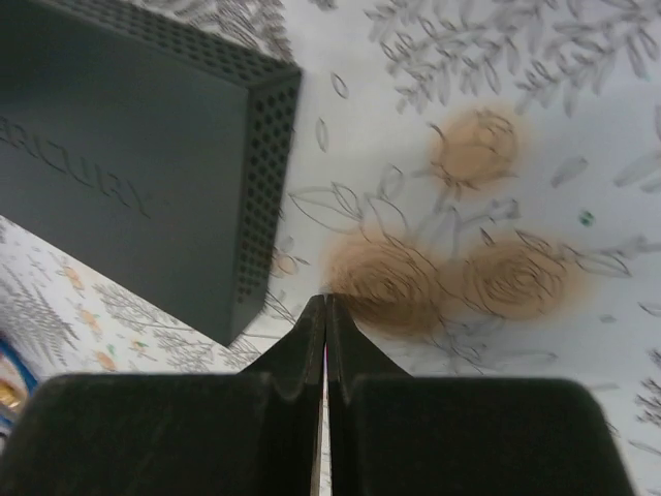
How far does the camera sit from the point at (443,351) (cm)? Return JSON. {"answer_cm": 14.0}
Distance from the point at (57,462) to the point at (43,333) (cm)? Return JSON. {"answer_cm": 35.0}
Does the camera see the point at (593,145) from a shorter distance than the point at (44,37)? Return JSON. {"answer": true}
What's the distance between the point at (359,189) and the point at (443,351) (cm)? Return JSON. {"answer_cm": 6.4}
